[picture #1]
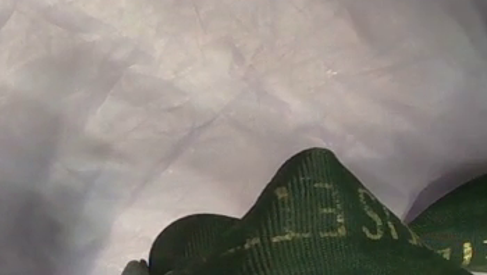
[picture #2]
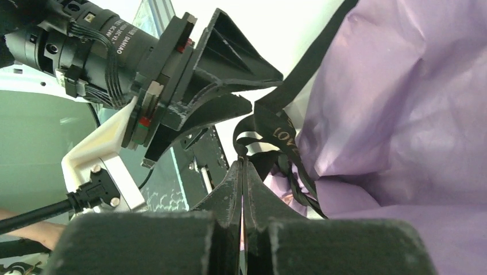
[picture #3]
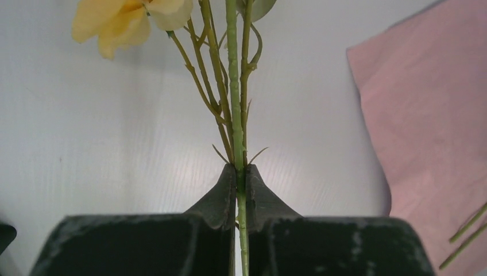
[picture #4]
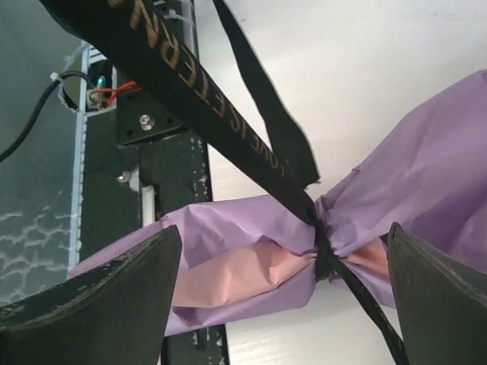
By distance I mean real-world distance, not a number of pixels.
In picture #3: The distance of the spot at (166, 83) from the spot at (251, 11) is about 81 millimeters.
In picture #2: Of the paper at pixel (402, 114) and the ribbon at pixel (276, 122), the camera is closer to the paper.
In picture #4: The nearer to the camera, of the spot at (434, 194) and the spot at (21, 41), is the spot at (434, 194).
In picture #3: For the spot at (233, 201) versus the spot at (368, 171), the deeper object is the spot at (368, 171).
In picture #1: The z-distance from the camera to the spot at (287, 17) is 193 millimeters.
